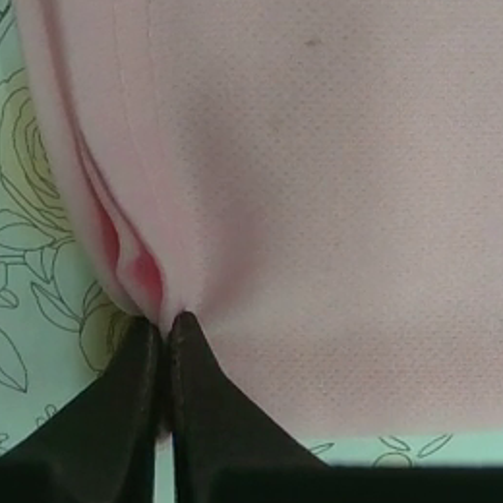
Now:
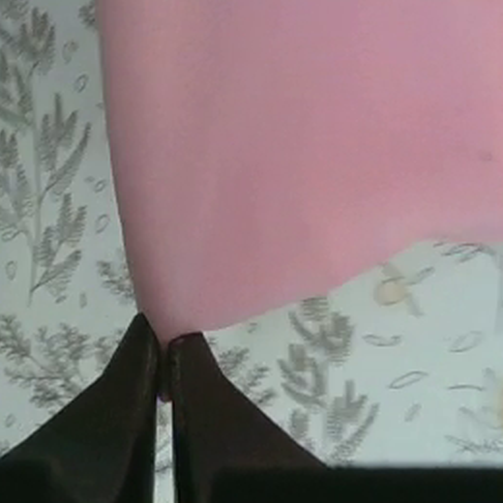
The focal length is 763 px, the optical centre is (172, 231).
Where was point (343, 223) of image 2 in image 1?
[317, 396]
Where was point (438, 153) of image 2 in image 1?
[465, 284]
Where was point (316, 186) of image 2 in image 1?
[270, 348]
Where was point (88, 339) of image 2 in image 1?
out of view
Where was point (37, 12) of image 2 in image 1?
out of view
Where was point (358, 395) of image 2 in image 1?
out of view
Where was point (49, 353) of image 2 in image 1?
out of view
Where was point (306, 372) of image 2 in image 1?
out of view
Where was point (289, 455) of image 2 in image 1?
on the gripper
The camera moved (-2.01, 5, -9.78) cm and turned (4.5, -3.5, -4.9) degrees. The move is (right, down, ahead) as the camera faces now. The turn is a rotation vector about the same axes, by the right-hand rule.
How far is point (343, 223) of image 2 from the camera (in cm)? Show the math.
Same point in image 1: (317, 396)
Lens distortion: small
Without the rotation = (317, 396) rotated by (-4.5, 3.5, 4.9) degrees = (352, 477)
Disparity in y = 477 − 223 = 254 px
Pixels from centre = 477 − 231 = 246 px
Depth = (focal length × move down − pixels from centre × move ahead) / disparity = (763 × 5 − 246 × (-9.78)) / 254 = (3815 − (-2405.88)) / 254 = 6220.88 / 254 = 24.5 cm
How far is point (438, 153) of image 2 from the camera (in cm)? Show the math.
Same point in image 1: (465, 284)
Lens distortion: small
Without the rotation = (465, 284) rotated by (-4.5, 3.5, 4.9) degrees = (515, 375)
Disparity in y = 375 − 153 = 222 px
Pixels from centre = 375 − 231 = 144 px
Depth = (focal length × move down − pixels from centre × move ahead) / disparity = (763 × 5 − 144 × (-9.78)) / 222 = (3815 − (-1408.32)) / 222 = 5223.32 / 222 = 23.5 cm
